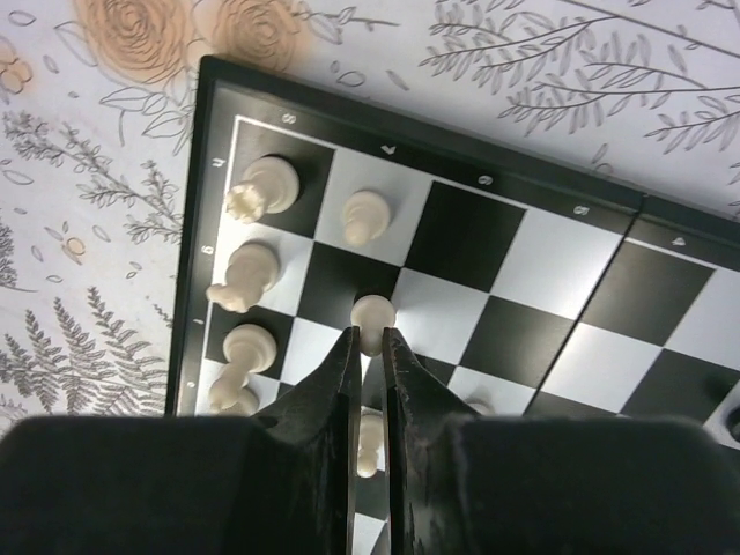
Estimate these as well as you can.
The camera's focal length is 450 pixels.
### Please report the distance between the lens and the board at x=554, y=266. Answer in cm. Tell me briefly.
15.0 cm or so.

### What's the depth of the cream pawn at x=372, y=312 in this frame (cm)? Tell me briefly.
Roughly 15.7 cm.

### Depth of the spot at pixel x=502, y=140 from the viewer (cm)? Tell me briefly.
Depth: 15.0 cm.

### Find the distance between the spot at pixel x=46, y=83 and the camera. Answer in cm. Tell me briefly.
Around 15.8 cm.

